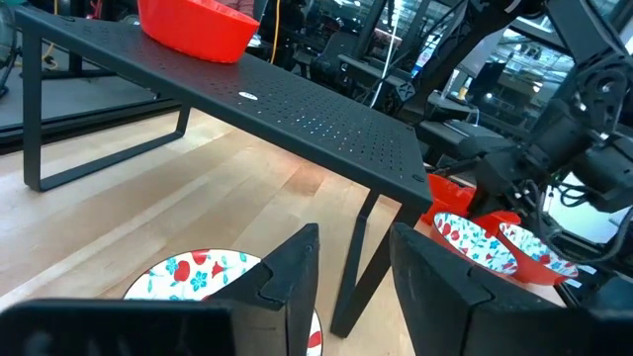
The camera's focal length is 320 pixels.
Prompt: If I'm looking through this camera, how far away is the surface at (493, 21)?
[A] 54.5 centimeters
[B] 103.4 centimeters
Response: A

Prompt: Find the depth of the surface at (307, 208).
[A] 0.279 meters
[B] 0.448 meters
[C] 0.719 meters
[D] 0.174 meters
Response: B

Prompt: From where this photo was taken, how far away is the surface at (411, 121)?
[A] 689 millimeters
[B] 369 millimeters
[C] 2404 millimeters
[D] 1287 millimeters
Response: A

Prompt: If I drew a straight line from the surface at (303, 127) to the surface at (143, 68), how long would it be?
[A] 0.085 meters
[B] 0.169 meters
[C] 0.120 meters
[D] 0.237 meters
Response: C

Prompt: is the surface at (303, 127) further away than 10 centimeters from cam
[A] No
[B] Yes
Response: B

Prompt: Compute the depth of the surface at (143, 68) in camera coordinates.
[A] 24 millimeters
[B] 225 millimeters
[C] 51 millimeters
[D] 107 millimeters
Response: B

